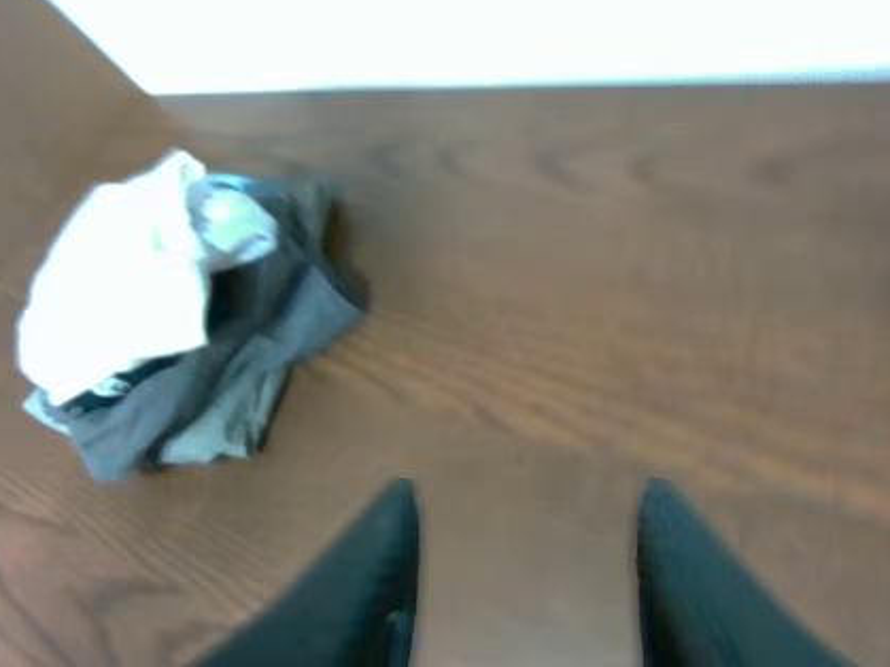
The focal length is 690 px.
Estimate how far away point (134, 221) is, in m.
0.590
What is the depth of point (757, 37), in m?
0.559
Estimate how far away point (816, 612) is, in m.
0.361
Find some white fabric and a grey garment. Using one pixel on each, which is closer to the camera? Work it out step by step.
White fabric: at (113, 315), depth ~ 51.8 cm
Grey garment: at (287, 304), depth ~ 58.2 cm
Depths: 51.8 < 58.2
Answer: white fabric
